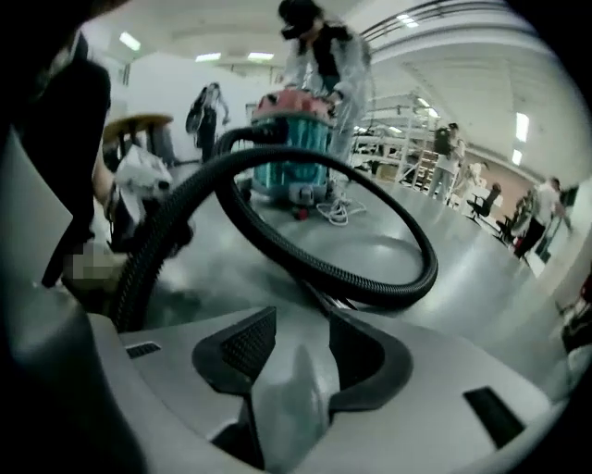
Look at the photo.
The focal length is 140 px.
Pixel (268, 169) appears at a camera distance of 45.1 cm.
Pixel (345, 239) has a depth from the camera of 39.8 cm.
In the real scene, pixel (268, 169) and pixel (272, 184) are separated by 5.3 cm, point to point.
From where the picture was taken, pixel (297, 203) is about 43.8 cm away.
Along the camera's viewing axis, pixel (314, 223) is 45.5 cm out.
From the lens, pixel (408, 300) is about 21.4 cm away.
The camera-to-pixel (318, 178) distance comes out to 50.1 cm.
